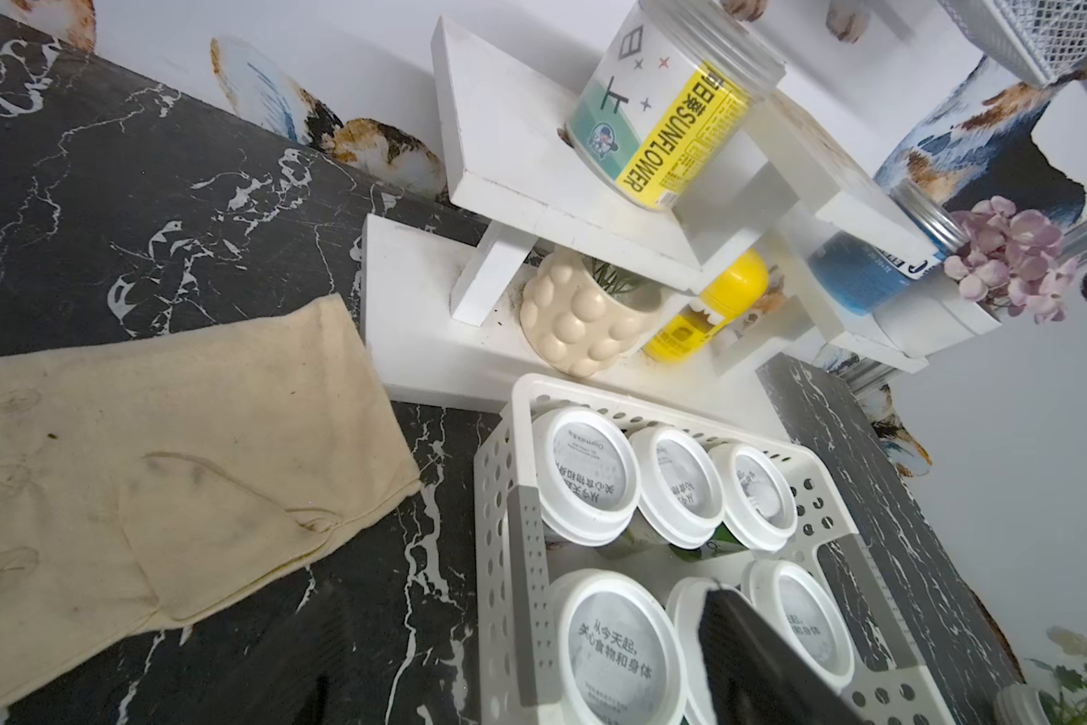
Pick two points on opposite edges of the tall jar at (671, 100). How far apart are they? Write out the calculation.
Real span ~ 7.6 cm
Opposite edges: (608, 48), (723, 142)
Span in the image = sqrt((723 - 608)**2 + (142 - 48)**2) = 149 px
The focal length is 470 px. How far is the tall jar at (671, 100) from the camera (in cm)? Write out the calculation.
Distance = focal length * real span / span in the image = 470 * 7.6 / 149 = 24.0 cm
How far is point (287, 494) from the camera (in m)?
0.225
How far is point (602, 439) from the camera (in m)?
0.277
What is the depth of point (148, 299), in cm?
25.6
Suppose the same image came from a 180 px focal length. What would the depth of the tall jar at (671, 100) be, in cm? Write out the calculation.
Distance = focal length * real span / span in the image = 180 * 7.6 / 149 = 9.2 cm
